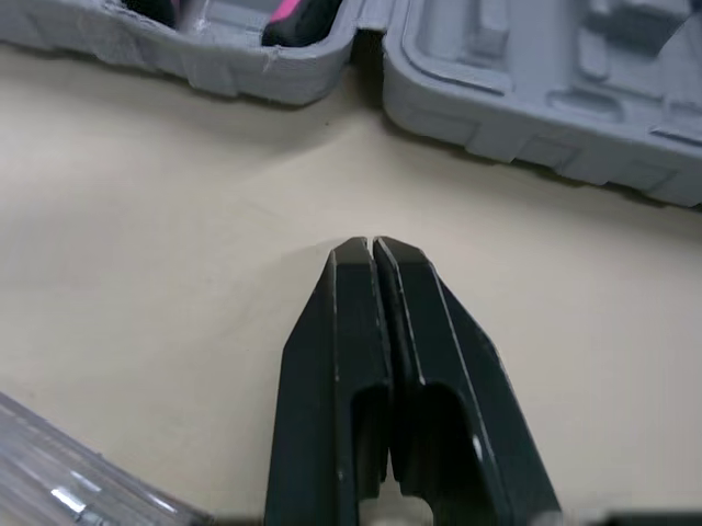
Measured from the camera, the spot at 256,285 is 0.102 metres away.
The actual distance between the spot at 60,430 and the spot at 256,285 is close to 0.048 metres.
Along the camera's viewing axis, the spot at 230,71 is 0.106 metres out.
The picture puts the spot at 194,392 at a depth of 0.090 metres.
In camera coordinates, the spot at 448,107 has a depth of 0.107 metres.
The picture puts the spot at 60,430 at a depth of 0.083 metres.
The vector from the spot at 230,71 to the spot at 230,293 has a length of 0.055 metres.
